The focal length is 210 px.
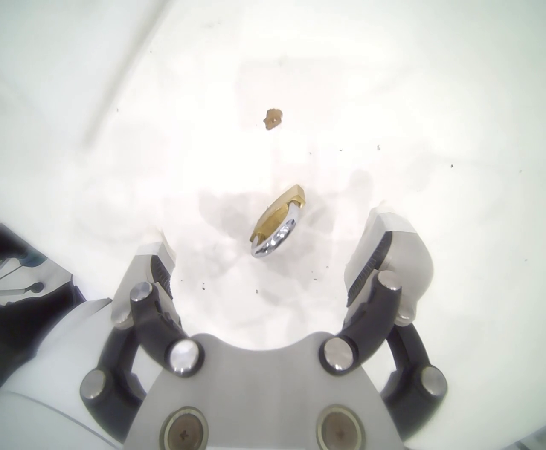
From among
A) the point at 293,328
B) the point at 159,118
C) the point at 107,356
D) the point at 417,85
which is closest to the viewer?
the point at 107,356

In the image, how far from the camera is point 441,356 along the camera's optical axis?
191mm

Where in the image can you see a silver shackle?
(277, 217)

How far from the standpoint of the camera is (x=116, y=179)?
6.59 inches

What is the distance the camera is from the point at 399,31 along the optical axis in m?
0.113

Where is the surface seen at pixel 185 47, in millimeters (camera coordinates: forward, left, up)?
(129, 56, 112)

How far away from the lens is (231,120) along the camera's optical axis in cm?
14.2

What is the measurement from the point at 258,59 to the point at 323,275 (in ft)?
0.549

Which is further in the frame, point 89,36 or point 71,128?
point 71,128

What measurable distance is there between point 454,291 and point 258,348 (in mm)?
194

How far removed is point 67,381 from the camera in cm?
19.3

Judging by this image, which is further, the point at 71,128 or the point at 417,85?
the point at 71,128

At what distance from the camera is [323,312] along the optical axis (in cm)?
18.9

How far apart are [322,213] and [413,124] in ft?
0.278

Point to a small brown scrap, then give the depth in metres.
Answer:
(274, 119), 0.139 metres

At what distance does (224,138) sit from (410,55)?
0.130 meters

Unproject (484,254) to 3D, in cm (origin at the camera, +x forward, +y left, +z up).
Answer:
(15.2, -17.3, -3.0)

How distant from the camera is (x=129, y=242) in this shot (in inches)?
7.40

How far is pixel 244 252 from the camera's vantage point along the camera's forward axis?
0.581 feet
